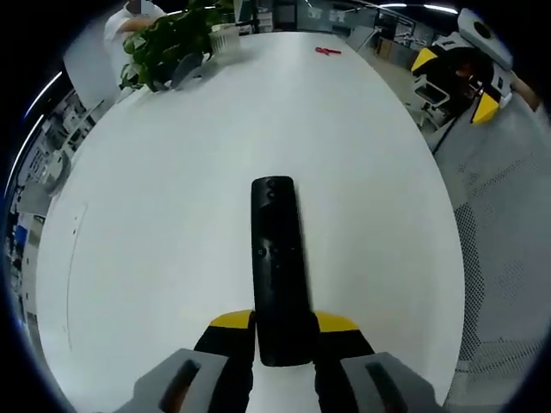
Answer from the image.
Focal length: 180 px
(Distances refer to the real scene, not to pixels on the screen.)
| Distance (the spot at (405, 88), the spot at (399, 159)) | 100.8 inches. |
| the spot at (276, 111) → the spot at (390, 275) length | 9.5 inches. |
| camera depth of the spot at (370, 120) | 8.3 inches. |
| est. distance the spot at (370, 120) to the spot at (145, 219) | 12.5 inches. |
| the spot at (399, 159) camera range | 7.1 inches. |
| depth at the spot at (405, 88) | 58.2 inches. |
| the spot at (326, 243) z-depth | 5.7 inches. |
| camera range to the spot at (276, 111) | 8.6 inches. |
